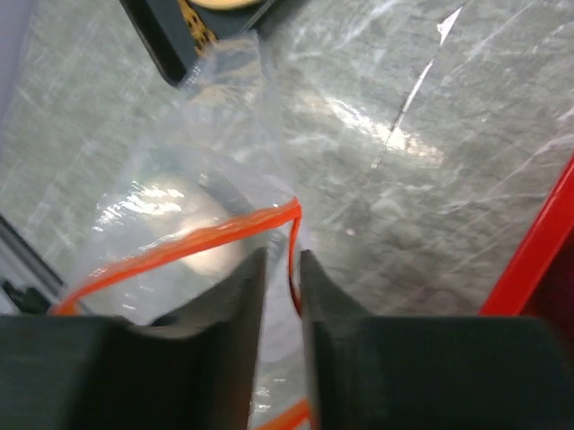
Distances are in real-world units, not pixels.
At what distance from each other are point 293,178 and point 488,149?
0.146 m

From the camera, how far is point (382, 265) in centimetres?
26.7

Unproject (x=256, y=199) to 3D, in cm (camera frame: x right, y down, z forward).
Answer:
(-3.4, -1.2, 31.5)

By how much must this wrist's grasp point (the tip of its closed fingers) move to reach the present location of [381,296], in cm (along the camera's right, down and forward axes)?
(7.2, 4.5, 11.9)

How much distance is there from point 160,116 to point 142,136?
33 mm

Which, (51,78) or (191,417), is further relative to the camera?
(51,78)

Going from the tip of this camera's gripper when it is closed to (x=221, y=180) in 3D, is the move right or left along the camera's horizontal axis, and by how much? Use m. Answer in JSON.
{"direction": "left", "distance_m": 0.062}

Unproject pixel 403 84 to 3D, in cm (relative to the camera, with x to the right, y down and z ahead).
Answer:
(8.0, -9.4, 25.7)

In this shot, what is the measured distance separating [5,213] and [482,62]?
2.041 ft

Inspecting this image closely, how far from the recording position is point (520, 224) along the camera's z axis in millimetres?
227

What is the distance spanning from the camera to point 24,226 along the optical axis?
0.488 meters

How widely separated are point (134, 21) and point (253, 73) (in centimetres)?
14.6

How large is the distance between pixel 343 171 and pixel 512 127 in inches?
4.62

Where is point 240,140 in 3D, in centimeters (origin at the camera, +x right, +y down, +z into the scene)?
(-4.8, -6.6, 32.0)

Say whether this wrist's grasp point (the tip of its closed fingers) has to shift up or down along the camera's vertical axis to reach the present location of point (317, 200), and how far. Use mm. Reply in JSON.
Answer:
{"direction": "up", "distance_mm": 29}

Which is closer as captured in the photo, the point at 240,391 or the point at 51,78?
the point at 240,391

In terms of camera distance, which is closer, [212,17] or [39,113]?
[212,17]

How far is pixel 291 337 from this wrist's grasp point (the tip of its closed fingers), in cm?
17.9

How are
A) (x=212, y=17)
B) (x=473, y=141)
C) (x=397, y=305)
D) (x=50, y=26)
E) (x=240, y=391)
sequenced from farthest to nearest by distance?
(x=50, y=26), (x=212, y=17), (x=397, y=305), (x=473, y=141), (x=240, y=391)

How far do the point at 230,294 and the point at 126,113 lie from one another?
1.193 feet

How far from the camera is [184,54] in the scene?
0.345 metres

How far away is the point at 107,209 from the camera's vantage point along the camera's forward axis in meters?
0.398

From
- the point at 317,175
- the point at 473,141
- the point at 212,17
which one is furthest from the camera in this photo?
the point at 212,17

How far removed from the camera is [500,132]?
0.756 ft

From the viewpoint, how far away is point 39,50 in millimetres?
460

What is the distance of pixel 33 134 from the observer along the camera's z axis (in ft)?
1.548

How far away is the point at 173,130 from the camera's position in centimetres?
35.6
